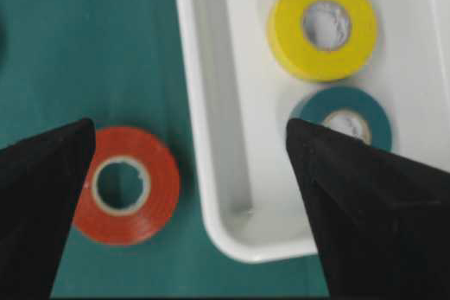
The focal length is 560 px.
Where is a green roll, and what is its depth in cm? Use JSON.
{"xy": [345, 110], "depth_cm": 37.7}
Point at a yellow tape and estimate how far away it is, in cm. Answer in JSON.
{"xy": [308, 62], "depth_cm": 37.4}
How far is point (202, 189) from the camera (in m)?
0.335
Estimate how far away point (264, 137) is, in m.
0.384
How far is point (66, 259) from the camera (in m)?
0.356
